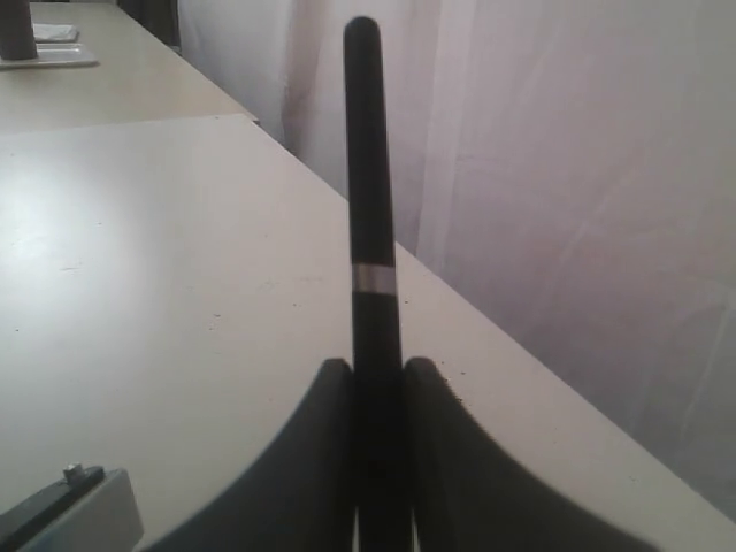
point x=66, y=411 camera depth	14.0 in
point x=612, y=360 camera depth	20.0 in
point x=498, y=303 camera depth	25.0 in
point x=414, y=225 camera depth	30.3 in
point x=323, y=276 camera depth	20.2 in
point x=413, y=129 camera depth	28.6 in
